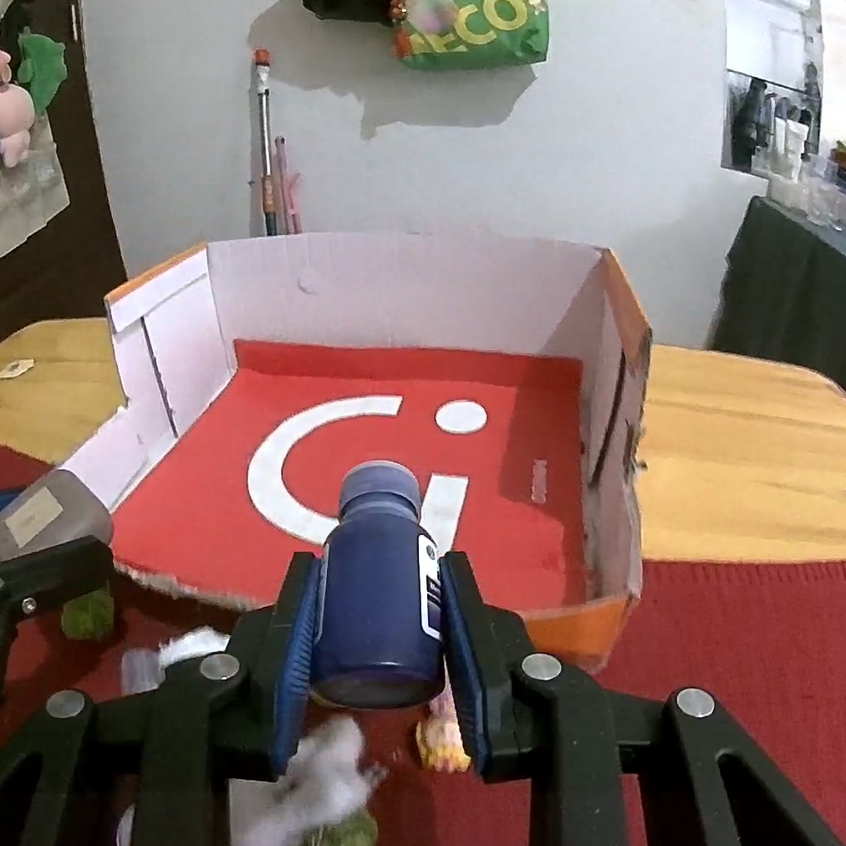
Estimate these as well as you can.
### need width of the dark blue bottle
25 millimetres

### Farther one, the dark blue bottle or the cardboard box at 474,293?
the cardboard box

